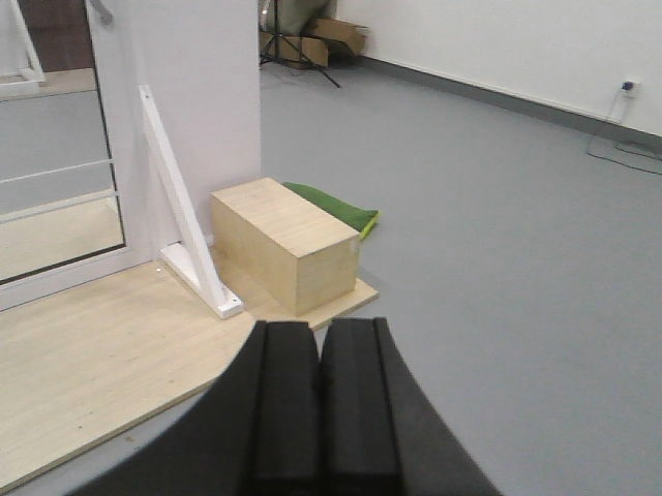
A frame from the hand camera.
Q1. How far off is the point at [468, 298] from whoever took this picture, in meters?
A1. 1.646 m from the camera.

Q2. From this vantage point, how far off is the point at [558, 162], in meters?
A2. 2.730 m.

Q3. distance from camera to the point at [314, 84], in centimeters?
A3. It's roughly 399.2 cm from the lens.

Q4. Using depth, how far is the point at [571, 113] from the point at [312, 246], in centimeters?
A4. It comes to 255.8 cm.

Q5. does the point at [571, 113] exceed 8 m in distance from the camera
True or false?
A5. false

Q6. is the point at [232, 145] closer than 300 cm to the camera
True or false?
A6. true

